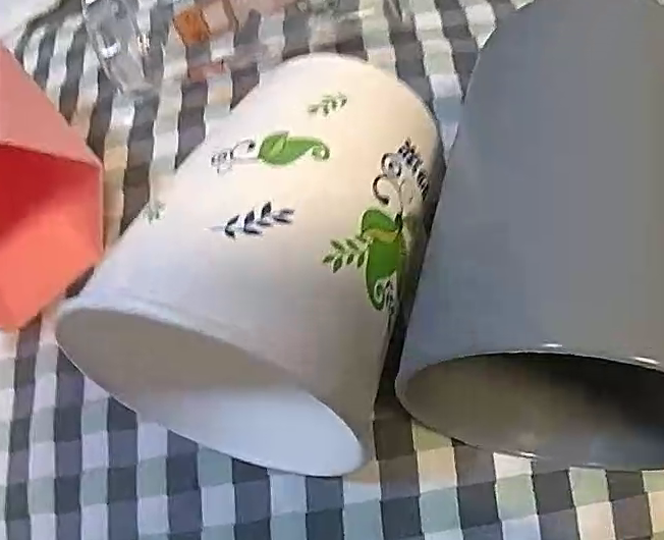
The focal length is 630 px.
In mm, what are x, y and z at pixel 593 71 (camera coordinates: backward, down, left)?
(-113, -42, -48)

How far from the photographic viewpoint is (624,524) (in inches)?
5.03

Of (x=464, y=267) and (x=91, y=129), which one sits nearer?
(x=464, y=267)

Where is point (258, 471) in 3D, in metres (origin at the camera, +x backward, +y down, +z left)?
(-0.151, 0.049, 0.019)

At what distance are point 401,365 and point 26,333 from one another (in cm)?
13.6

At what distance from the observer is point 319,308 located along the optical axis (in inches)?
4.18

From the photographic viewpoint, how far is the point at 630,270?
0.09 meters

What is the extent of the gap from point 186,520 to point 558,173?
119 millimetres

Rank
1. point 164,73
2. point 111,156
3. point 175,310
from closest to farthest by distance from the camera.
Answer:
1. point 175,310
2. point 164,73
3. point 111,156

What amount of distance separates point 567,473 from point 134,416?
11.6 centimetres

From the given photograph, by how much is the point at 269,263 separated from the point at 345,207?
0.02 m

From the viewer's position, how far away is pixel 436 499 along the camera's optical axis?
139 mm

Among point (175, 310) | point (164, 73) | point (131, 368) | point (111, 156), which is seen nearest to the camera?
point (175, 310)

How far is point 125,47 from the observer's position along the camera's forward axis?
0.19 metres

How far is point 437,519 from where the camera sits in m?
0.14

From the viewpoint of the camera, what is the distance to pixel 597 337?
0.274 ft

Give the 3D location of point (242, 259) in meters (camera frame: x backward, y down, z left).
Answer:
(-0.105, -0.002, 0.015)

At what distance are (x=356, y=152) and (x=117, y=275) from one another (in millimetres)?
52

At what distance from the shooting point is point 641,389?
132mm

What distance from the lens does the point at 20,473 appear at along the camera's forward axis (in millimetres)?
164

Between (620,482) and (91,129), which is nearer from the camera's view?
(620,482)

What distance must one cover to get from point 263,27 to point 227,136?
69 millimetres

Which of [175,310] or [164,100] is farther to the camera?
[164,100]
